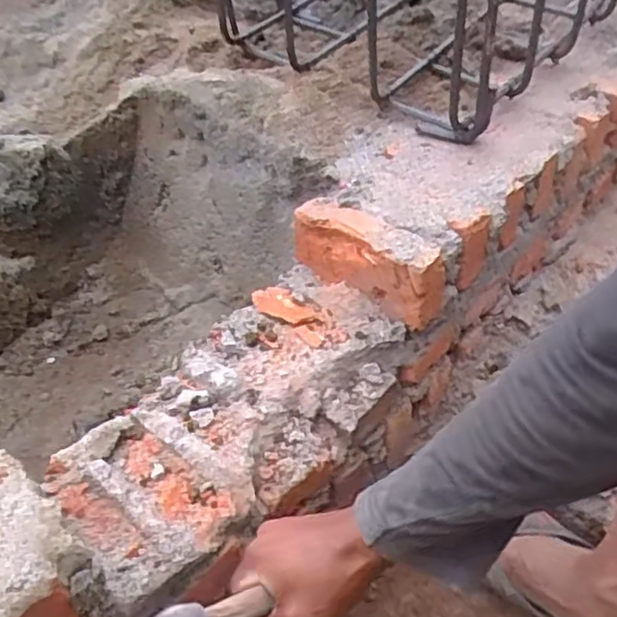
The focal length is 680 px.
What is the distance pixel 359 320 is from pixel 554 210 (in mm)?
300

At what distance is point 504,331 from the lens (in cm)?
77.9

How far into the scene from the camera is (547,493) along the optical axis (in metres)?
0.41

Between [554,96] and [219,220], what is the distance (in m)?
0.43

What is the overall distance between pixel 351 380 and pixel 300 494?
0.373 feet

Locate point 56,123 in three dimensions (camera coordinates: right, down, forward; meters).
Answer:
(-0.339, -0.249, 0.907)

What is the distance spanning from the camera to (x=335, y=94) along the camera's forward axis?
80.9 centimetres

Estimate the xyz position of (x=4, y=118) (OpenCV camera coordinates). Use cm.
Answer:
(-41.7, -26.1, 92.5)

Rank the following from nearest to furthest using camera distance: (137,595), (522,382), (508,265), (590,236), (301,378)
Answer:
(522,382) < (137,595) < (301,378) < (508,265) < (590,236)

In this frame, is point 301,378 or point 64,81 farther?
point 64,81

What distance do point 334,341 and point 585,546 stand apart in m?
0.28

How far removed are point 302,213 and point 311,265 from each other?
53 millimetres

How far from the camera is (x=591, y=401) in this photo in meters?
0.38

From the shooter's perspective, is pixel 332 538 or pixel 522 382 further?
pixel 332 538

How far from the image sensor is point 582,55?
881mm

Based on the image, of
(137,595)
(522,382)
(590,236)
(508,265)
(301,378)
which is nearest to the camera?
(522,382)

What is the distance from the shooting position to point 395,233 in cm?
63.5

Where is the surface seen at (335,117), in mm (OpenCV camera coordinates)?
(31, -220, 789)

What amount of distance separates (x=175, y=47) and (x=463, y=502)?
0.73 metres

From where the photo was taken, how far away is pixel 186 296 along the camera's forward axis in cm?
92.8

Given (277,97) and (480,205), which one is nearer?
(480,205)

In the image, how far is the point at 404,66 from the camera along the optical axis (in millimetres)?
842

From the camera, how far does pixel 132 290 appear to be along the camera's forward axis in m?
0.97
